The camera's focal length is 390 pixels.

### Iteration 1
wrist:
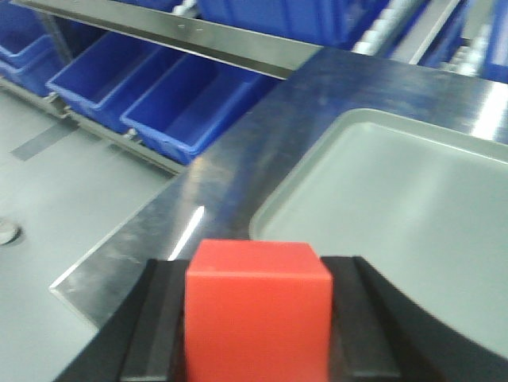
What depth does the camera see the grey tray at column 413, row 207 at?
380 millimeters

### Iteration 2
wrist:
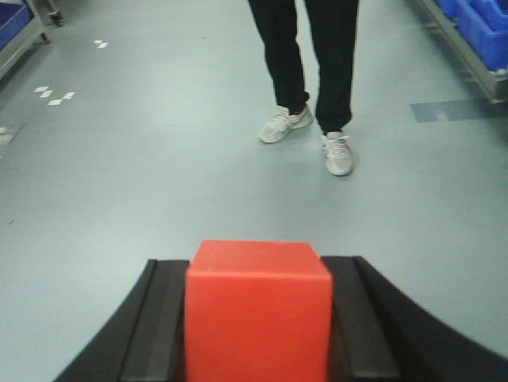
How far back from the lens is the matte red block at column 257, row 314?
94 millimeters
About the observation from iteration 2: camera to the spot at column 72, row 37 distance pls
2985 millimeters
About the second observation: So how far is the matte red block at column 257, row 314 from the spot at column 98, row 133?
2079 millimeters
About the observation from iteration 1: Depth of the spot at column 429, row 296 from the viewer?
318 millimeters
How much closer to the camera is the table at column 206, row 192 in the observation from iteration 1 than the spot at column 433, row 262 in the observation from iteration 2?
730 millimeters
